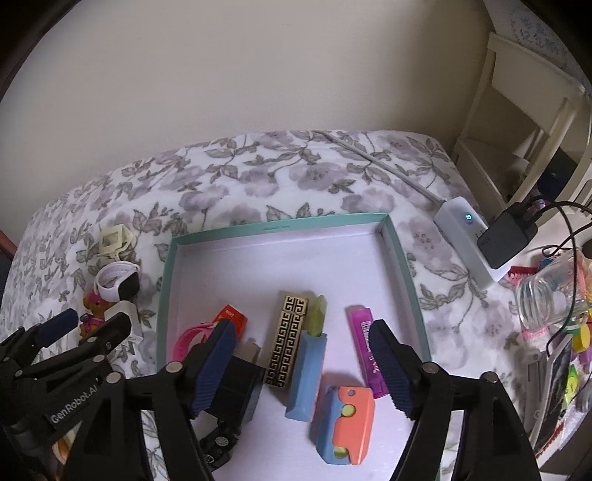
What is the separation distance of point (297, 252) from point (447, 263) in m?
0.173

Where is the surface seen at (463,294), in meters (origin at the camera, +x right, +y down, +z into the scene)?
(0.181, 0.037, 0.204)

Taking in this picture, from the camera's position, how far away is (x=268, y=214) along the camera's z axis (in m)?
0.261

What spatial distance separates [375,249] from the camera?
23.2cm

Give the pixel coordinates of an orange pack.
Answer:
[232,318]

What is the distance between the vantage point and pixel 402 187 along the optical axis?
0.908 ft

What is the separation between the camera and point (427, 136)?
34.0 centimetres

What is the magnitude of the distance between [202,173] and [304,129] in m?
0.196

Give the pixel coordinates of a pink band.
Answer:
(189,339)

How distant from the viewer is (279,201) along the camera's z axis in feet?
0.885

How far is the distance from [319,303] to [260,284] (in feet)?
0.217

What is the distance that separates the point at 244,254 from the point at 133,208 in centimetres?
21.7

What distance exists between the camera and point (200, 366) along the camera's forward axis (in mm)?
71

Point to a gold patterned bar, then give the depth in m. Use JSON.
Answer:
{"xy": [286, 346], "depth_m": 0.174}

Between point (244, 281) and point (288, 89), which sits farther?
point (288, 89)

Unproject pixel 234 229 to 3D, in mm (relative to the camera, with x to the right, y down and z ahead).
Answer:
(-66, -32, 221)

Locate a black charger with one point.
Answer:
[507, 236]

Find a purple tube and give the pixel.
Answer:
(364, 351)

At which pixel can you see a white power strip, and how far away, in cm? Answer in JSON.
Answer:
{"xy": [466, 236], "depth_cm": 20.8}

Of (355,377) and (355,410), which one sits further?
(355,377)

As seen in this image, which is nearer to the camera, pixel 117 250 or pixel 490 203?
pixel 117 250

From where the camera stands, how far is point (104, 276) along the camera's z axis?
0.193 metres

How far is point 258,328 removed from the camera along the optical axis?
198 millimetres
